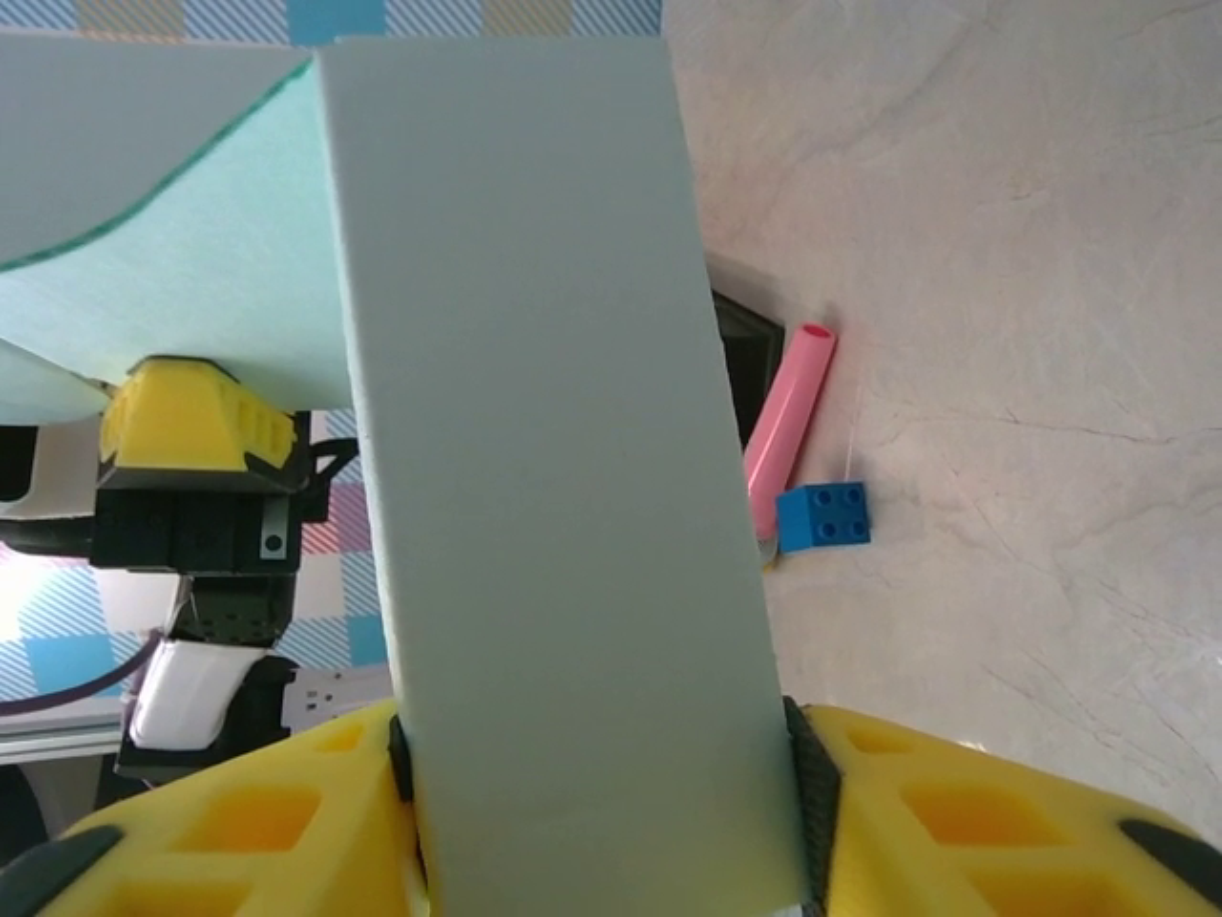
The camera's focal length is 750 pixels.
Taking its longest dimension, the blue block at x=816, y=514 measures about 4.5 centimeters.
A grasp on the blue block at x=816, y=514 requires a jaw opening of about 2.9 centimeters.
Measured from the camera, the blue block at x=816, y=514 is 36.9 centimeters away.
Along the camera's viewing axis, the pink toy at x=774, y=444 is 42.4 centimeters out.
